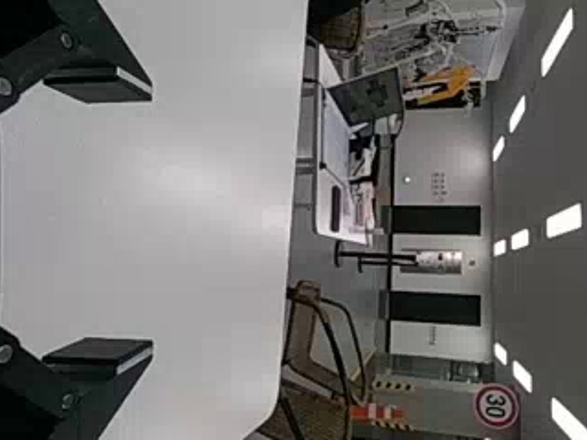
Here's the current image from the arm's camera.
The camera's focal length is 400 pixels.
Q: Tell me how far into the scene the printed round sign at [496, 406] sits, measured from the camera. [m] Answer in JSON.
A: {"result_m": 4.079}
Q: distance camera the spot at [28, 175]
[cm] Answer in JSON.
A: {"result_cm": 25.6}
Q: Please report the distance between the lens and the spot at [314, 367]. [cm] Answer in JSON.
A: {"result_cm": 193.3}
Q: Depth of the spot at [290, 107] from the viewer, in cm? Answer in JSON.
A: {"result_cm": 65.1}
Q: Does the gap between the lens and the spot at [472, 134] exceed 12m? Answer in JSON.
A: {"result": false}
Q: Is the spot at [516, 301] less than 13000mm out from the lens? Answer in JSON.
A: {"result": true}
